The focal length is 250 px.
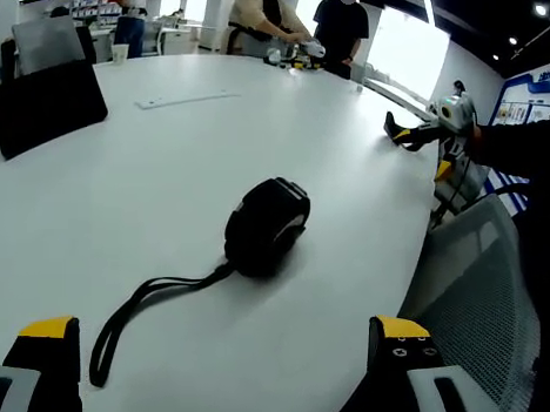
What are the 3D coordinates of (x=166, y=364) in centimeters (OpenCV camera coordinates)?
(-7.9, 12.4, 15.0)

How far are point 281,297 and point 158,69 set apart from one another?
0.821m

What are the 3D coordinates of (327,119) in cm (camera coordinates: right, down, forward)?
(15.7, -24.8, 68.1)

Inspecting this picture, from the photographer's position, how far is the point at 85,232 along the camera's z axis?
0.205 m

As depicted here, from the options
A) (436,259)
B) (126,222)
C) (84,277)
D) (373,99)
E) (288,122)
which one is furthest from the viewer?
(373,99)

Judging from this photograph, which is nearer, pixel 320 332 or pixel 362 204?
pixel 320 332

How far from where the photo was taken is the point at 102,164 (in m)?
0.286

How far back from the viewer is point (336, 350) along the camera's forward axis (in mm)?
204

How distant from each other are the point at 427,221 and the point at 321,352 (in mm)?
371

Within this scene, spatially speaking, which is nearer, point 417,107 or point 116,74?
point 116,74

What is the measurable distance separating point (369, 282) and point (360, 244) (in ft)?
0.194

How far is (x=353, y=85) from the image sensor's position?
1504mm

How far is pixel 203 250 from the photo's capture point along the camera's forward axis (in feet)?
0.798

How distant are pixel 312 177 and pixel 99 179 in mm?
323

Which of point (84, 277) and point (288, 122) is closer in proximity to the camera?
point (84, 277)

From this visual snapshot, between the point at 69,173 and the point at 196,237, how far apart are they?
0.700ft

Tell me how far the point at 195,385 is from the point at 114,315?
8.7cm

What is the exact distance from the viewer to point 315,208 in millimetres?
351

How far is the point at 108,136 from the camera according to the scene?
33.9 centimetres

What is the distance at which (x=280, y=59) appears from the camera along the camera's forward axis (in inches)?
46.57

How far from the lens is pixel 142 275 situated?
19.9cm

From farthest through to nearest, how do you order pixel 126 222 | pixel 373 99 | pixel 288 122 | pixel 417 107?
1. pixel 417 107
2. pixel 373 99
3. pixel 288 122
4. pixel 126 222

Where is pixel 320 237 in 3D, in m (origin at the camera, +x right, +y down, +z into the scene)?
(0.058, 0.040, 0.309)
